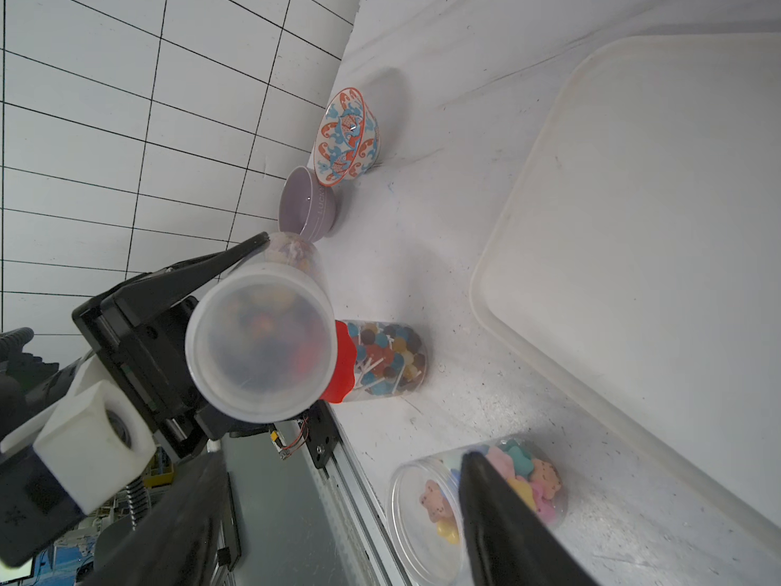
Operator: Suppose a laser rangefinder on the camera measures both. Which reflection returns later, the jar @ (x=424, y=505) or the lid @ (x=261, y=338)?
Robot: the jar
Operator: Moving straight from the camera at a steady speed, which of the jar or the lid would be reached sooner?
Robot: the lid
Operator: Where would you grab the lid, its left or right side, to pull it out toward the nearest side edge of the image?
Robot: left
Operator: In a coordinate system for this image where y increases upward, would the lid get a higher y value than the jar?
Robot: yes
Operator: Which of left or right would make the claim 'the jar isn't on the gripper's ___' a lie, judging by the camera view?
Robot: right
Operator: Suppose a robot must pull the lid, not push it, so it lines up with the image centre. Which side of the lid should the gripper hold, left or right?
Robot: right
